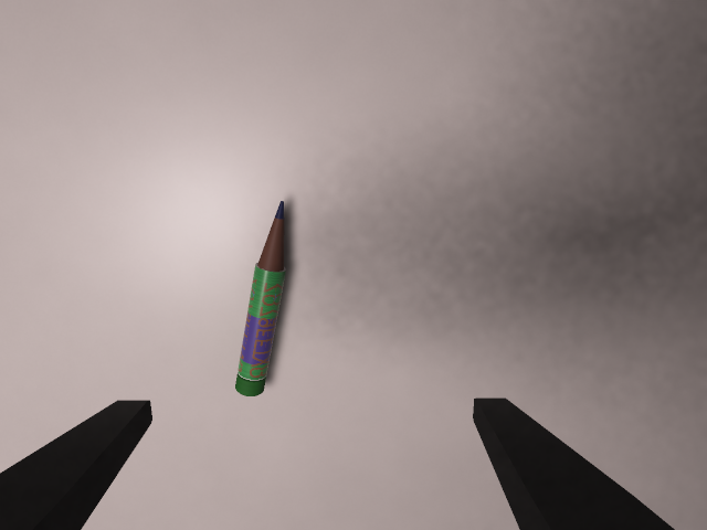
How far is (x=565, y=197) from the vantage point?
206 millimetres

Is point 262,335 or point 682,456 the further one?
point 682,456

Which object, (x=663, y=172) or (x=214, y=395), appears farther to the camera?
(x=214, y=395)

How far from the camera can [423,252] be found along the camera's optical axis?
21.2cm

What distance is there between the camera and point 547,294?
218 mm

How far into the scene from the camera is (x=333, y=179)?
20.3 centimetres

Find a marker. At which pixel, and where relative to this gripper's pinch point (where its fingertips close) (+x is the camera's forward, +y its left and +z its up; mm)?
(262, 311), offset (78, 30, 19)

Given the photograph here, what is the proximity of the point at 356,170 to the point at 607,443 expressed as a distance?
19.7 centimetres

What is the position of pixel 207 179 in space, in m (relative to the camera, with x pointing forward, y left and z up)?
(0.203, 0.066, 0.039)

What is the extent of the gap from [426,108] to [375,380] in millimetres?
133

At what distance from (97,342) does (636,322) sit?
0.268m

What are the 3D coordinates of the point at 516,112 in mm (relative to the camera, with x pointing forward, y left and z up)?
(196, -71, 67)

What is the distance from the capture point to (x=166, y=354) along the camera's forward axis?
0.226 meters

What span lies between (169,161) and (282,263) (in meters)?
0.067

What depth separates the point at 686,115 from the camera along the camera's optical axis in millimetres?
197

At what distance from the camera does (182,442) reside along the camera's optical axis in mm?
239

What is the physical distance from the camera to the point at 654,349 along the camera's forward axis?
0.743 feet

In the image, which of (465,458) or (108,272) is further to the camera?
(465,458)
